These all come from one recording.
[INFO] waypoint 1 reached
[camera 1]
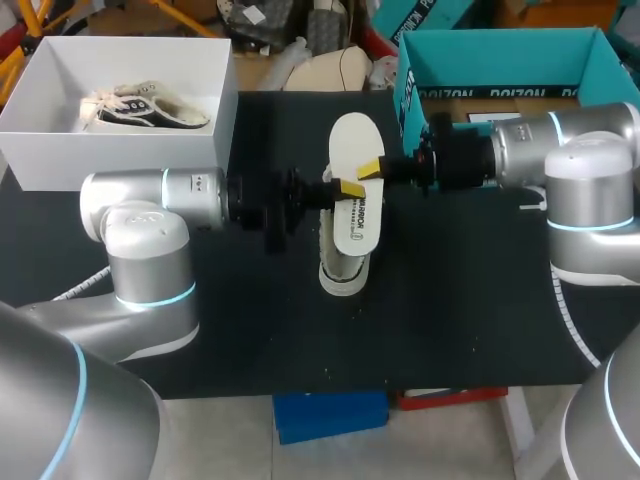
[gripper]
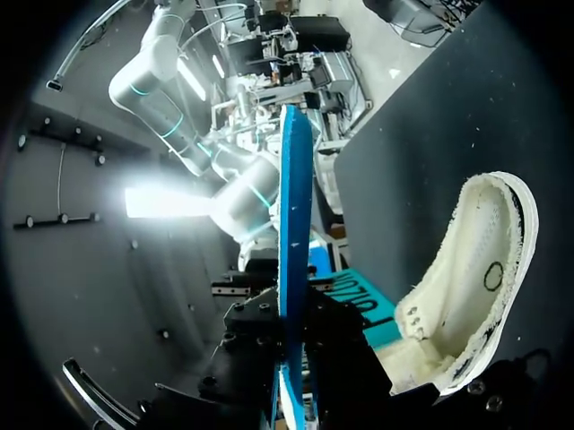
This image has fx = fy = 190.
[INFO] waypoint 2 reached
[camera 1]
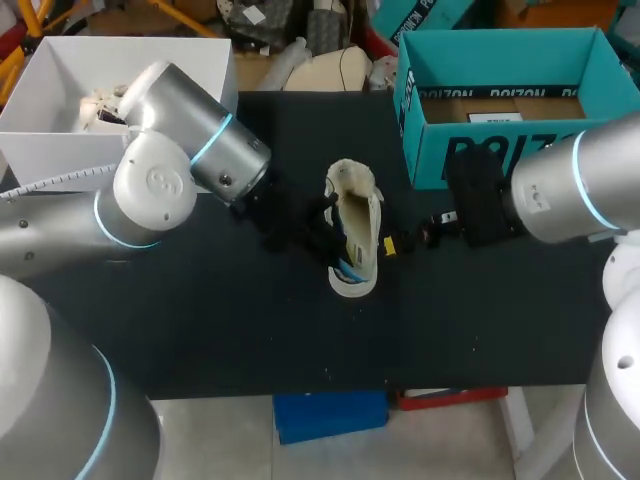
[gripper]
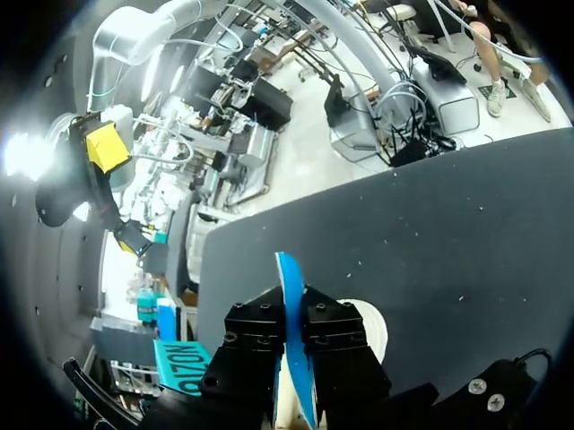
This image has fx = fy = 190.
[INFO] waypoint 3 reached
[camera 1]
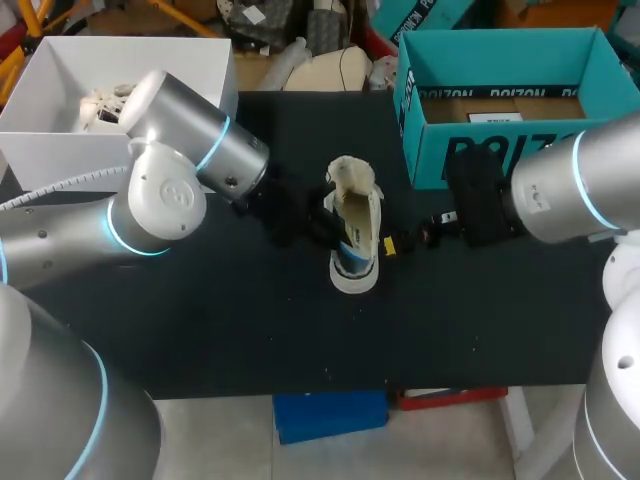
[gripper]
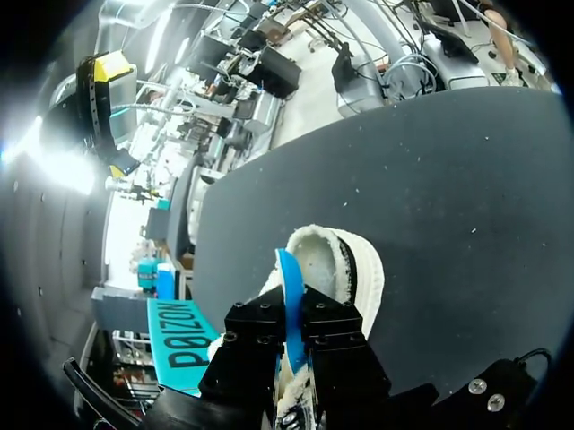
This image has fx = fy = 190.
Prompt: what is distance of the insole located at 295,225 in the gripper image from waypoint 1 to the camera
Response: That's 0.07 m.

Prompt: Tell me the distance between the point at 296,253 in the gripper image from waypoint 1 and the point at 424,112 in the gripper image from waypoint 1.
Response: They're about 0.22 m apart.

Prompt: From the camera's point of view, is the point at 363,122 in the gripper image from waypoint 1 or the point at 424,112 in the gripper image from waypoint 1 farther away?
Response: That would be the point at 363,122 in the gripper image from waypoint 1.

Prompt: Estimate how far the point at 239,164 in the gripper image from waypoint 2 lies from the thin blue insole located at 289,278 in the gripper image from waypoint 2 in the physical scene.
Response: That's roughly 2.32 m.

